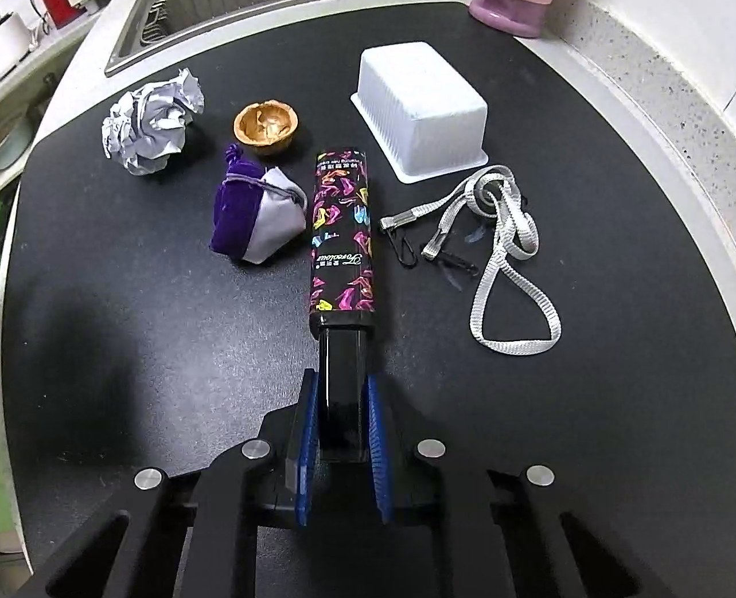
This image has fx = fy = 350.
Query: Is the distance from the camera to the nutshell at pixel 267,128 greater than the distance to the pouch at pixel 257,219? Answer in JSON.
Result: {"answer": true}
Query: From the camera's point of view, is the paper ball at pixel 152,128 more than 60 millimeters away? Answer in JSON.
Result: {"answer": true}
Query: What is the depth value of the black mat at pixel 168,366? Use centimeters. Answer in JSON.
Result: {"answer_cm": 13.2}
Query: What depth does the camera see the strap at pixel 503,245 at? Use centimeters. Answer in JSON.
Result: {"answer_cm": 14.4}
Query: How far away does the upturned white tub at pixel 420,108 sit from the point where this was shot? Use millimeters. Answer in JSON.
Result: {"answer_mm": 136}
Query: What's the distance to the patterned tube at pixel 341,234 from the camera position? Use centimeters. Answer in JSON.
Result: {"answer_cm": 12.8}
